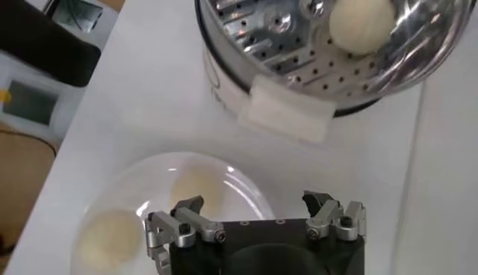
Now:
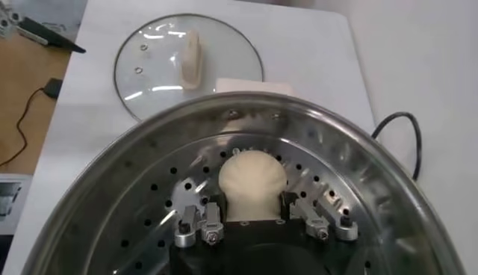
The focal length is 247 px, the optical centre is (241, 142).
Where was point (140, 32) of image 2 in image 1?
out of view
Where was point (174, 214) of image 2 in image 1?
out of view
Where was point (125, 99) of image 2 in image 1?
out of view
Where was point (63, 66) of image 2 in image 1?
out of view
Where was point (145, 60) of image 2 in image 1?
out of view
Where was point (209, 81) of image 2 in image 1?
out of view
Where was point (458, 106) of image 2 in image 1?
out of view
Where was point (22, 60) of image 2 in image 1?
out of view
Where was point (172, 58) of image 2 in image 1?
out of view
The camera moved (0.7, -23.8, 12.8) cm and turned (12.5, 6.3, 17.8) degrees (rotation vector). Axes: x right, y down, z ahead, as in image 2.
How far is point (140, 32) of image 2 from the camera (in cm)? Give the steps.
In image 1: out of view, so can't triangulate
Estimated depth ≈ 49.2 cm
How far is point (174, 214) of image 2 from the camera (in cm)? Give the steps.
In image 1: out of view, so can't triangulate
Estimated depth ≈ 25.7 cm
